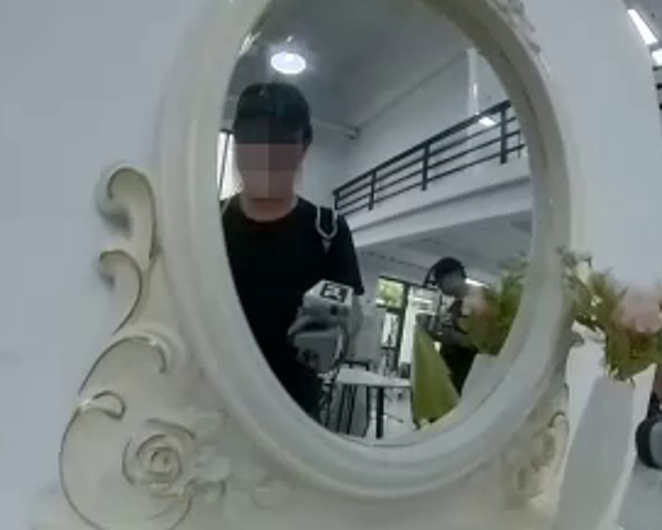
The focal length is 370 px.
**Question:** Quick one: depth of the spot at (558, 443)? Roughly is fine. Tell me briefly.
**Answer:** 45 centimeters or so.

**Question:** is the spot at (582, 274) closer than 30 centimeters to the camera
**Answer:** Nope.

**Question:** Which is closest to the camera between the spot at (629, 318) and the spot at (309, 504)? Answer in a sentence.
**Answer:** The spot at (309, 504) is closest.

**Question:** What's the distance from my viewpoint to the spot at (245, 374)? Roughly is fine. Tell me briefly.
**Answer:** 29 centimeters, roughly.

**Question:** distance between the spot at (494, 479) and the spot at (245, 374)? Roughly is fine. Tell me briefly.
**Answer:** About 37 centimeters.

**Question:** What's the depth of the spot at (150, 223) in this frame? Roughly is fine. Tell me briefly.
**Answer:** Close to 27 centimeters.

